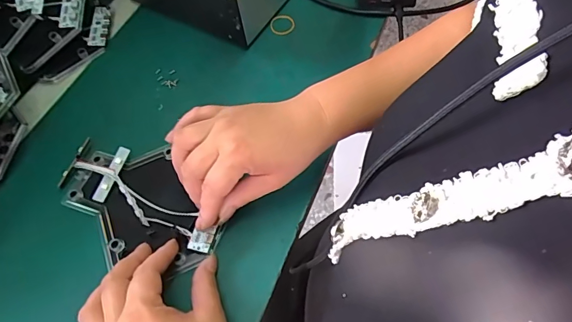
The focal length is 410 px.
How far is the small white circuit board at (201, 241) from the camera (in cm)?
35.3
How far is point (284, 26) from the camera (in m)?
0.502
